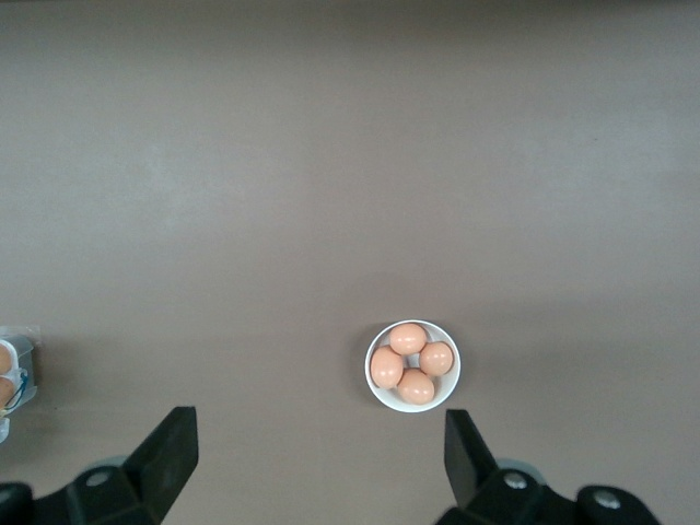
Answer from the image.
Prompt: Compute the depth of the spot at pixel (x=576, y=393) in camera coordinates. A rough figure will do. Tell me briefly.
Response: Along the camera's viewing axis, the spot at pixel (x=576, y=393) is 58 centimeters out.

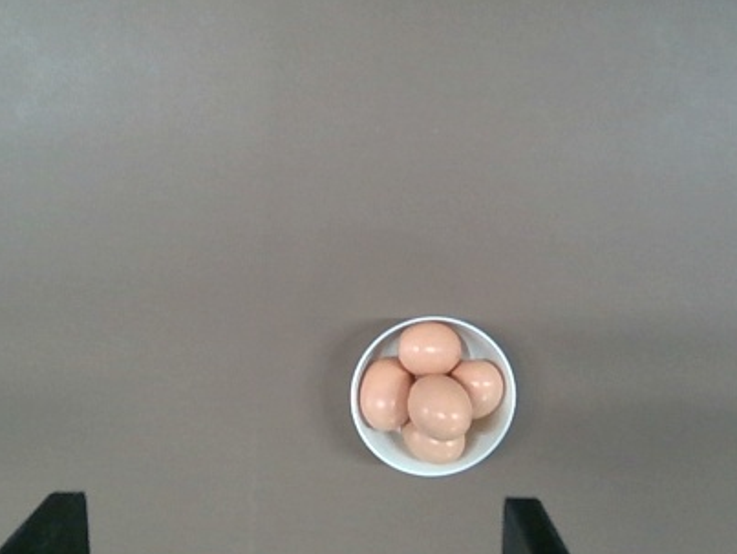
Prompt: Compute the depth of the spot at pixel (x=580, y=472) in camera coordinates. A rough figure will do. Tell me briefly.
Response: Along the camera's viewing axis, the spot at pixel (x=580, y=472) is 58 centimeters out.

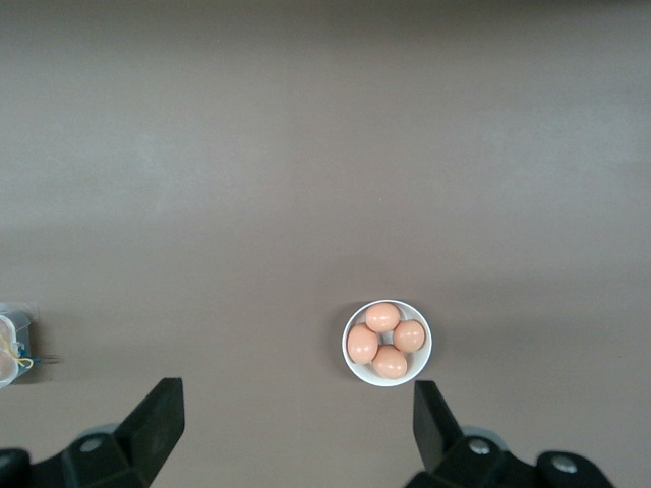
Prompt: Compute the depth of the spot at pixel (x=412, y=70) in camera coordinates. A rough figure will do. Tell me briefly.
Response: Along the camera's viewing axis, the spot at pixel (x=412, y=70) is 54 centimeters out.

